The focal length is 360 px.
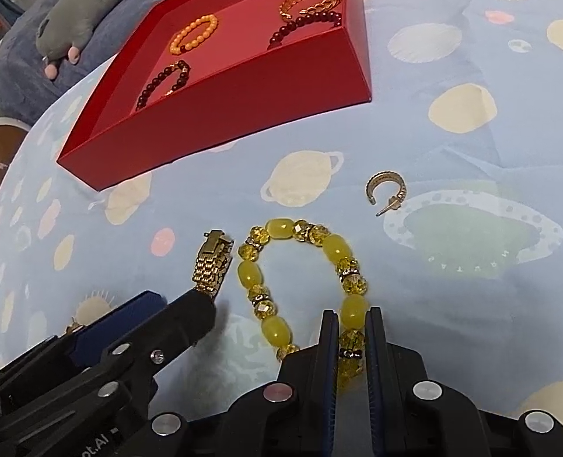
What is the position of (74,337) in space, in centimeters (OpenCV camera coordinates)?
(-10.1, 4.9, 14.6)

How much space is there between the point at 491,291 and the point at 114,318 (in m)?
0.17

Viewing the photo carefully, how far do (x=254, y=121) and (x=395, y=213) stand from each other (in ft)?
0.34

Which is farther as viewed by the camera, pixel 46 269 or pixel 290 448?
pixel 46 269

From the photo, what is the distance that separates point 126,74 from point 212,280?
268 mm

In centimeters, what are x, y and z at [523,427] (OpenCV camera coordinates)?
(4.6, 4.1, 5.2)

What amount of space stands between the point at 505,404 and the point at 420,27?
223 mm

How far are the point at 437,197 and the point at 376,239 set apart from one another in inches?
1.24

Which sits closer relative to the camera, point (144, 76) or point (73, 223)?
point (73, 223)

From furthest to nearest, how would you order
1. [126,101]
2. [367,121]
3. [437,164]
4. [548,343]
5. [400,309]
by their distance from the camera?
1. [126,101]
2. [367,121]
3. [437,164]
4. [400,309]
5. [548,343]

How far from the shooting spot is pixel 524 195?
0.12 metres

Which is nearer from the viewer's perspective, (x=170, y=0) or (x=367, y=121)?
(x=367, y=121)

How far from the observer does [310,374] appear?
3.33 inches

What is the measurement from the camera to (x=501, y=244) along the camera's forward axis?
118 millimetres

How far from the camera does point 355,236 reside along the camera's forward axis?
15.1 cm

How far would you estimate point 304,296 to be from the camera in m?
0.15

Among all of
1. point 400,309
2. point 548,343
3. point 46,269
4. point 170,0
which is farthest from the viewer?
point 170,0

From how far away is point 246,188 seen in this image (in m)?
0.20

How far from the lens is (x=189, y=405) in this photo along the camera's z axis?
0.500 ft

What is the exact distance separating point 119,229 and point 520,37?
29.1 centimetres

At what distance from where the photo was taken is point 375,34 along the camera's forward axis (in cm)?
21.6

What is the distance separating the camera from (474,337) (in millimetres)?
109

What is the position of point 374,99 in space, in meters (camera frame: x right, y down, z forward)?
(0.049, -0.071, 0.184)
